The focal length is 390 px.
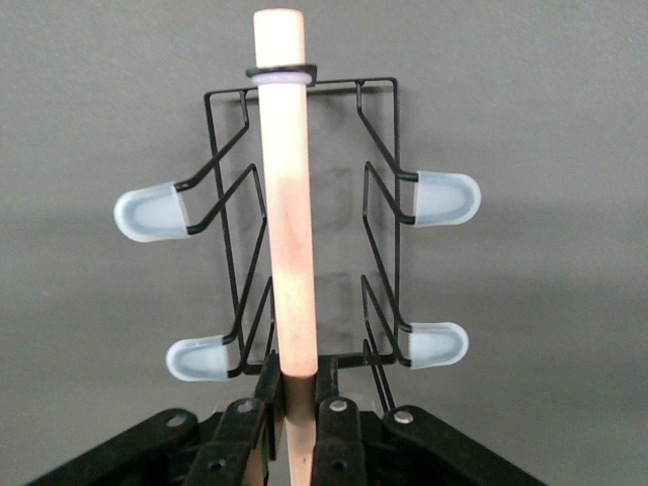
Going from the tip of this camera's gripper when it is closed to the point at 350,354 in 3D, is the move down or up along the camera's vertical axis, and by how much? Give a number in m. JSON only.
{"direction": "down", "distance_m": 0.034}

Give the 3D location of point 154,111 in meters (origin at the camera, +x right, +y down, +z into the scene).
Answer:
(-0.130, -0.102, 0.293)

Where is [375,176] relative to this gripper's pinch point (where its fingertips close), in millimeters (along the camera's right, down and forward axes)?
(46, -115, 131)

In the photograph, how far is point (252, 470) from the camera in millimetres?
98

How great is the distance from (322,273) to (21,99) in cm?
26.3

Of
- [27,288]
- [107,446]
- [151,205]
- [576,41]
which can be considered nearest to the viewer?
[107,446]

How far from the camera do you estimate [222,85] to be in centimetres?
28.7

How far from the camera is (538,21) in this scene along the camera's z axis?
274mm

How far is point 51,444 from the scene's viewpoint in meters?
0.388

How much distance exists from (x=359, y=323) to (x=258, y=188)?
145mm

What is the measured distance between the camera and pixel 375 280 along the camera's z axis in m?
0.334

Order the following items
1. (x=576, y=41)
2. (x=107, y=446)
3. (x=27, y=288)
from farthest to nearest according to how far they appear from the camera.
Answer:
(x=27, y=288), (x=576, y=41), (x=107, y=446)

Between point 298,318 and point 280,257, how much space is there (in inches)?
0.88

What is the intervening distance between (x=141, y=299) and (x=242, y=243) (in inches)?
4.13

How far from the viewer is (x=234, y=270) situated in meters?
0.331

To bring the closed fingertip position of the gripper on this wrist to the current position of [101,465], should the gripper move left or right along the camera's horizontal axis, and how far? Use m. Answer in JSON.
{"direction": "left", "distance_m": 0.043}

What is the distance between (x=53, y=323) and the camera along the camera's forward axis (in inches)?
13.67

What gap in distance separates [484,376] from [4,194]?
439 millimetres

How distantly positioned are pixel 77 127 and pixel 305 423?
0.283 meters

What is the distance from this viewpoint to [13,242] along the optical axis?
324mm

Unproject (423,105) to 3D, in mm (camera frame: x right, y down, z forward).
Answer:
(72, -105, 291)

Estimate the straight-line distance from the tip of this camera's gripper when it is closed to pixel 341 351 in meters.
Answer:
0.194

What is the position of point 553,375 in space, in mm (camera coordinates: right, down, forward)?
(211, 119, 362)

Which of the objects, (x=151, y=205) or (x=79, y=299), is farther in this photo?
(x=79, y=299)

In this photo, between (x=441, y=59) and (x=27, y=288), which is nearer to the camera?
(x=441, y=59)

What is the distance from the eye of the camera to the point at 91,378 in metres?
0.365

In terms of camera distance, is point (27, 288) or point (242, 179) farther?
point (27, 288)
